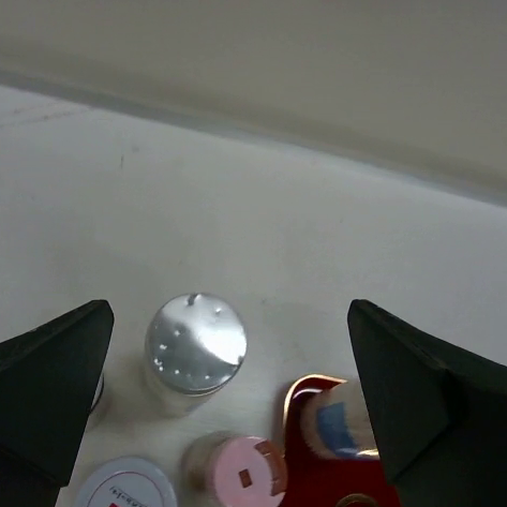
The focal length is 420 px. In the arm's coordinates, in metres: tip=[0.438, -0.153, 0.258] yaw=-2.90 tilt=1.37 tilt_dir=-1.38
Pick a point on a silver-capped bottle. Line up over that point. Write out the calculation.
Silver-capped bottle: at (194, 341)
Where the gripper would land: (190, 368)
Offset right in the picture ≈ 0.001 m
Offset up in the picture ≈ 0.014 m
Picture right, in the arm's axes = (cos(yaw), sin(yaw)) = (cos(-2.90), sin(-2.90)) = (-0.971, -0.239)
Picture up, in the arm's axes = (-sin(yaw), cos(yaw)) = (0.239, -0.971)
Move = offset right · picture right + offset up · picture up = 0.001 · (-0.971, -0.239) + 0.014 · (0.239, -0.971) = (0.002, -0.014) m
Goal = tip + move = (0.438, -0.153) + (0.002, -0.014) = (0.440, -0.167) m
Length of the move = √(0.002² + (-0.014)²) = 0.014 m
Lined up before moving (within 0.02 m)? 0.014 < 0.02, so yes
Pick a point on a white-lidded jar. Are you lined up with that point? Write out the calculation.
White-lidded jar: at (127, 488)
Where the gripper would land: (190, 368)
Offset right in the picture ≈ -0.025 m
Offset up in the picture ≈ -0.059 m
Picture right, in the arm's axes = (cos(yaw), sin(yaw)) = (cos(-2.90), sin(-2.90)) = (-0.971, -0.239)
Picture up, in the arm's axes = (-sin(yaw), cos(yaw)) = (0.239, -0.971)
Move = offset right · picture right + offset up · picture up = -0.025 · (-0.971, -0.239) + (-0.059) · (0.239, -0.971) = (0.010, 0.063) m
Goal = tip + move = (0.438, -0.153) + (0.010, 0.063) = (0.448, -0.090) m
Length of the move = √(0.010² + 0.063²) = 0.064 m
Lined up (within 0.02 m)? 0.064 ≥ 0.02, so no
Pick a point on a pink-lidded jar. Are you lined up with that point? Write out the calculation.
Pink-lidded jar: at (244, 472)
Where the gripper would land: (190, 368)
Offset right in the picture ≈ 0.042 m
Offset up in the picture ≈ -0.050 m
Picture right, in the arm's axes = (cos(yaw), sin(yaw)) = (cos(-2.90), sin(-2.90)) = (-0.971, -0.239)
Picture up, in the arm's axes = (-sin(yaw), cos(yaw)) = (0.239, -0.971)
Move = offset right · picture right + offset up · picture up = 0.042 · (-0.971, -0.239) + (-0.050) · (0.239, -0.971) = (-0.053, 0.039) m
Goal = tip + move = (0.438, -0.153) + (-0.053, 0.039) = (0.385, -0.114) m
Length of the move = √((-0.053)² + 0.039²) = 0.066 m
Lined up (within 0.02 m)? 0.066 ≥ 0.02, so no
